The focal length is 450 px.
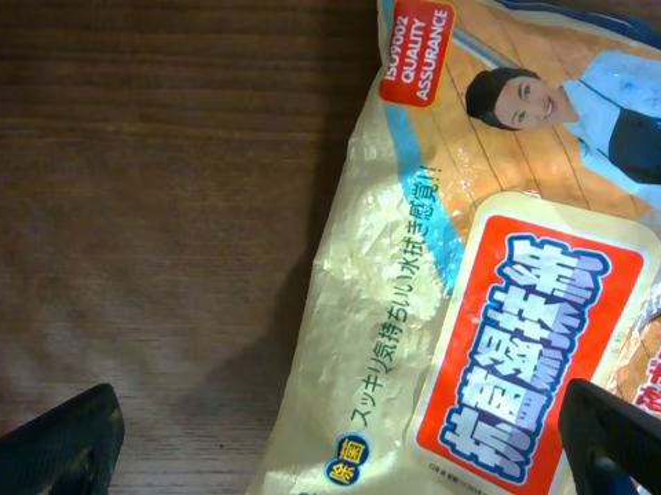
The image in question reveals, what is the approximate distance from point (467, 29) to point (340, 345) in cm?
10.8

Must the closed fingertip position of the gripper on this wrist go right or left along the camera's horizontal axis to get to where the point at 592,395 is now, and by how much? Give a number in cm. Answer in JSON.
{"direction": "right", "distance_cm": 4.8}

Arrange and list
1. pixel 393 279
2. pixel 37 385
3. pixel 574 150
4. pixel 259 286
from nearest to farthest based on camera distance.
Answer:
pixel 574 150, pixel 393 279, pixel 259 286, pixel 37 385

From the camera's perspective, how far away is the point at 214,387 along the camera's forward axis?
0.190 m

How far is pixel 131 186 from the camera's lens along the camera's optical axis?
16.8cm

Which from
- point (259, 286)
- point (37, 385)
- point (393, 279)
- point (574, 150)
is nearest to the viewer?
point (574, 150)

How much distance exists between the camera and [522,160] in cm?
12.2

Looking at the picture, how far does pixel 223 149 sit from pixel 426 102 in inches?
2.95

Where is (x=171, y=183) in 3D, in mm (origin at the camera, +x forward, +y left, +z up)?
(167, 59, 24)

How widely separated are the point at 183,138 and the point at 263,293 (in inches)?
2.55

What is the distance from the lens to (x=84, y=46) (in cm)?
15.5

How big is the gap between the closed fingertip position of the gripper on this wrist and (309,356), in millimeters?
70

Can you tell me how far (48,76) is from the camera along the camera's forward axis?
0.159 metres

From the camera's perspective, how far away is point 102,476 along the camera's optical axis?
3.50 inches

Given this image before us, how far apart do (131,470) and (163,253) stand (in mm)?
108

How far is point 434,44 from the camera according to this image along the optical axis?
12.2 centimetres

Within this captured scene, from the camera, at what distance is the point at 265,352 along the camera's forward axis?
18.4 cm

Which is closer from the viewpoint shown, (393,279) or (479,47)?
(479,47)

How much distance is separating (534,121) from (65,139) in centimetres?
15.9

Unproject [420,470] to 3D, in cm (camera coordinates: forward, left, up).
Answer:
(15.0, -3.1, -7.6)

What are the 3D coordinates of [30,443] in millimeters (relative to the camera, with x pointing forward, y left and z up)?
(70, 46, -30)

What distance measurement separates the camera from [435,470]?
0.148 metres

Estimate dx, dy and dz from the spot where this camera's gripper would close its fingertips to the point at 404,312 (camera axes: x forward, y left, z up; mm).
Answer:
(59, -24, 11)

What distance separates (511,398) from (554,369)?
0.017 meters

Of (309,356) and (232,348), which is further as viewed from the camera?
(232,348)

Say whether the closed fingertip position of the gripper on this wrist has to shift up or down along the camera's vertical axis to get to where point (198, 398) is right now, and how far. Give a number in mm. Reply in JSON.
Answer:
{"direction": "down", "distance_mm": 31}
